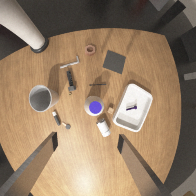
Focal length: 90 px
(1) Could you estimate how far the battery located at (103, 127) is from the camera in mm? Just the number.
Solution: 313
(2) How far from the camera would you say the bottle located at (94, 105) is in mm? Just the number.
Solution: 217
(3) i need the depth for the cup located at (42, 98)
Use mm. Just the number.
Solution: 286
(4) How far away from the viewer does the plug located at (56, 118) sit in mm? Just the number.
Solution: 311
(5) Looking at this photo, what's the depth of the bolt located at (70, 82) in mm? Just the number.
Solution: 311
